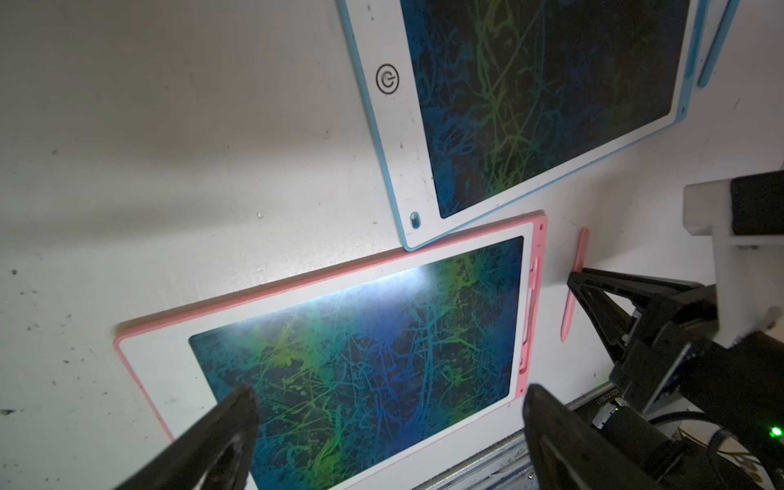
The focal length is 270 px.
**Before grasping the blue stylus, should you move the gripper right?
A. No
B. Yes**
B. Yes

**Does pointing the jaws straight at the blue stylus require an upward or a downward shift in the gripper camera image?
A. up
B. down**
A. up

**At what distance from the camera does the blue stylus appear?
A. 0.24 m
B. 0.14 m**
A. 0.24 m

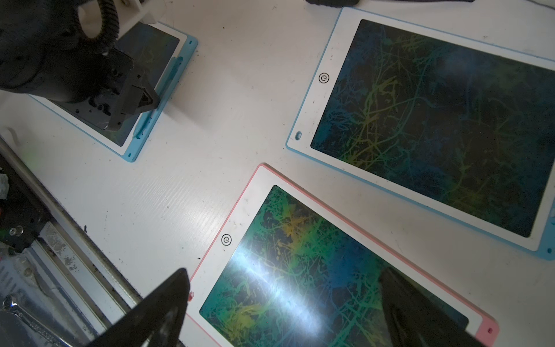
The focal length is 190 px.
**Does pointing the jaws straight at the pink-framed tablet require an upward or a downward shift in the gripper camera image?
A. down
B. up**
A. down

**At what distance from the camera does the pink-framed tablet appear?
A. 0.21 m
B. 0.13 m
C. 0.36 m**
A. 0.21 m

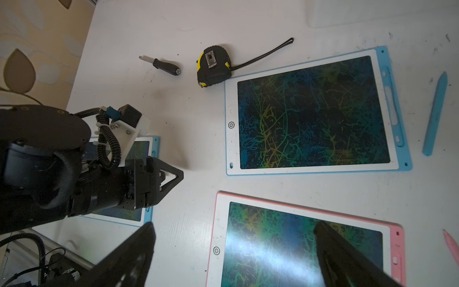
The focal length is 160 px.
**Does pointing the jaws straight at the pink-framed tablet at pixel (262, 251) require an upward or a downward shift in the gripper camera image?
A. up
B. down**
B. down

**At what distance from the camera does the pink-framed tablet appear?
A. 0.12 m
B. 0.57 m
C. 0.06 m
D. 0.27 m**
D. 0.27 m

